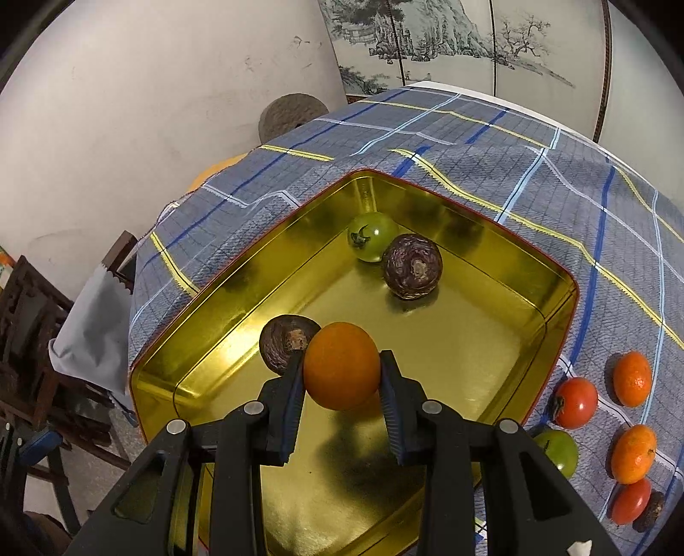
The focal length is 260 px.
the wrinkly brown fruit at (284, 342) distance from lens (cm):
14.5
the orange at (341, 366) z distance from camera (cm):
10.0
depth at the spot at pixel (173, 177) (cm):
115.3
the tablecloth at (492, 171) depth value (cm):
21.1
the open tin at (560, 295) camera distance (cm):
11.3
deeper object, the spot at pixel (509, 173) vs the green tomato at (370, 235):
spot at pixel (509, 173)
